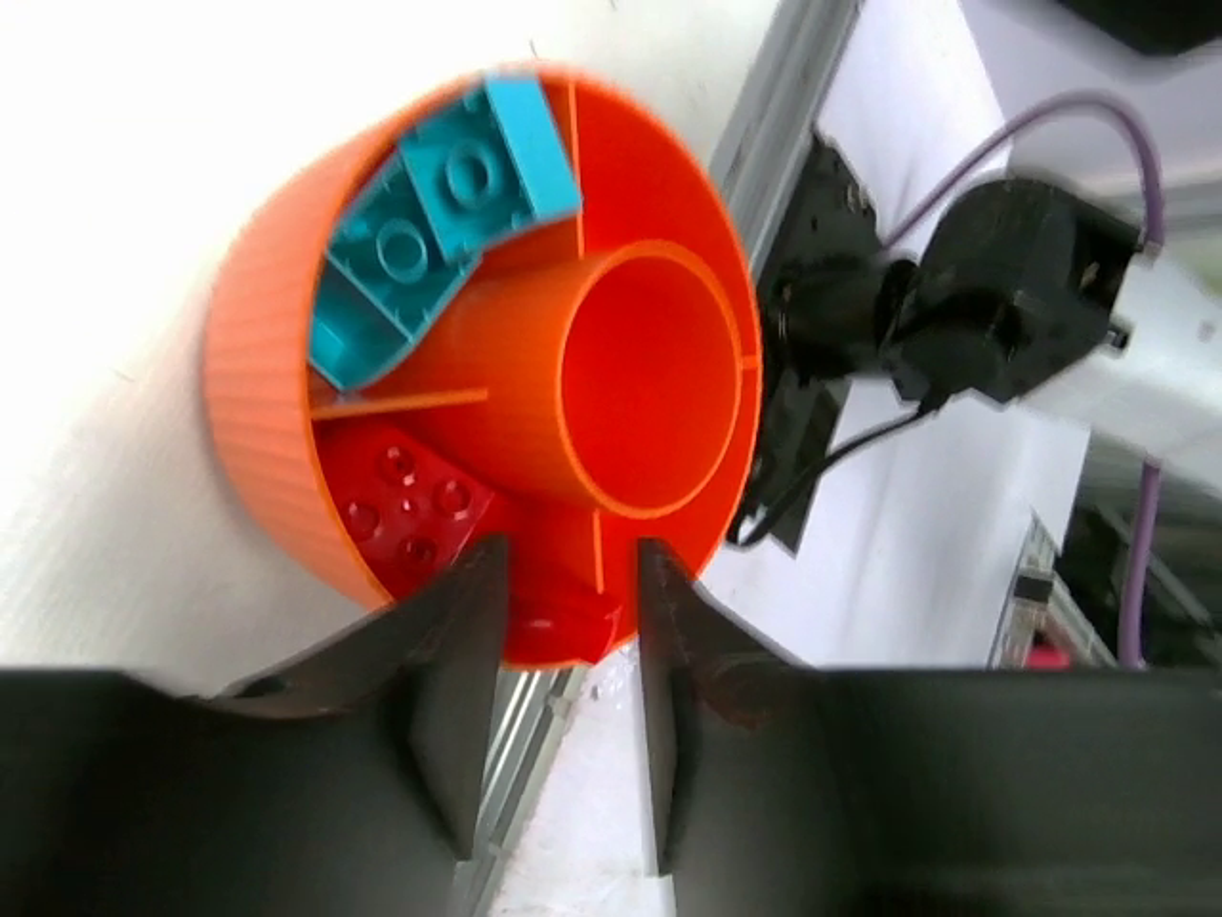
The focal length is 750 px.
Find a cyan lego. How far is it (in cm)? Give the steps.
Pixel: (489, 170)
Edge pixels: (417, 192), (559, 135)
Size in the image = √((559 − 417)² + (192 − 135)²) = 153 px
True size ≈ 3.6 cm
Distance = focal length × true size / size in the image = 750 × 3.6 / 153 = 17.6 cm
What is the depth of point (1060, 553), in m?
0.80
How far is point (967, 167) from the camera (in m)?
0.53
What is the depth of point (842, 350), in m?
0.37
